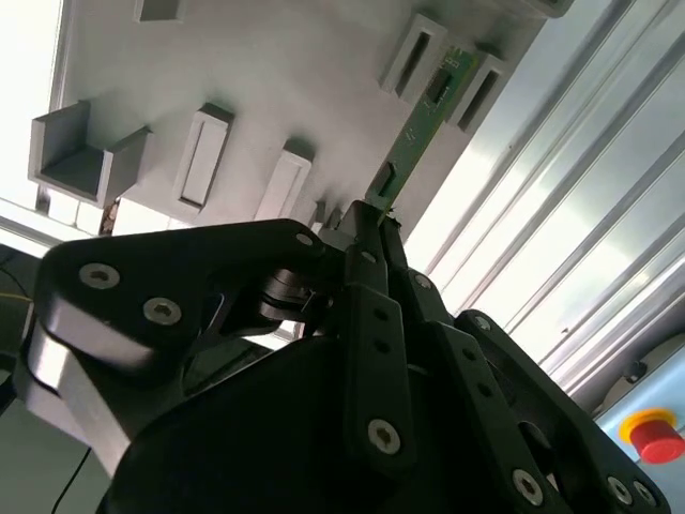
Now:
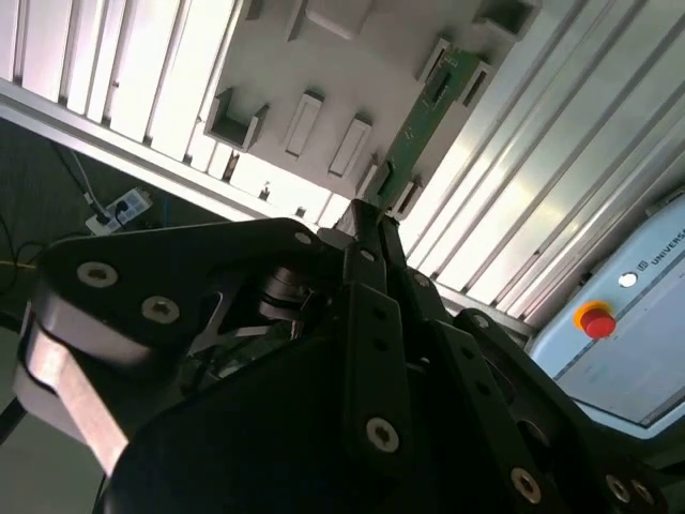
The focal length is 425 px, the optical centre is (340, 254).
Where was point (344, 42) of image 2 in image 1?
[258, 23]
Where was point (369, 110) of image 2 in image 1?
[310, 136]
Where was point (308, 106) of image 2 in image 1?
[207, 129]
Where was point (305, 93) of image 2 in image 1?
[201, 110]
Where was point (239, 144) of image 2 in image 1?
[87, 192]
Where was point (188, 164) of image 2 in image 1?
[45, 213]
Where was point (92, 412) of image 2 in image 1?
on the gripper
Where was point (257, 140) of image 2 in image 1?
[137, 181]
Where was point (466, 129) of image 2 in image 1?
[462, 161]
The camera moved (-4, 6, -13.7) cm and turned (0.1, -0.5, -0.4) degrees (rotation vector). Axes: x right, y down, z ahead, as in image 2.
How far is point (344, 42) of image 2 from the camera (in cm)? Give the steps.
In image 1: (258, 23)
Lens distortion: small
Without the rotation = (258, 23) rotated by (-0.1, 0.5, 0.4) degrees = (264, 24)
Shift in x = 264 - 344 = -80 px
Pixels from centre = 264 - 340 = -76 px
Depth = (focal length * move right - pixels from centre * move ahead) / shift = (425 * (-4) - (-76) * (-13.7)) / (-80) = (-1700 - 1041.2) / (-80) = -2741.2 / (-80) = 34.3 cm
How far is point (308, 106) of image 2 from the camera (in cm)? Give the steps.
In image 1: (207, 129)
Lens distortion: small
Without the rotation = (207, 129) rotated by (-0.1, 0.5, 0.4) degrees = (212, 129)
Shift in x = 212 - 308 = -96 px
Pixels from centre = 212 - 340 = -128 px
Depth = (focal length * move right - pixels from centre * move ahead) / shift = (425 * (-4) - (-128) * (-13.7)) / (-96) = (-1700 - 1753.6) / (-96) = -3453.6 / (-96) = 36.0 cm
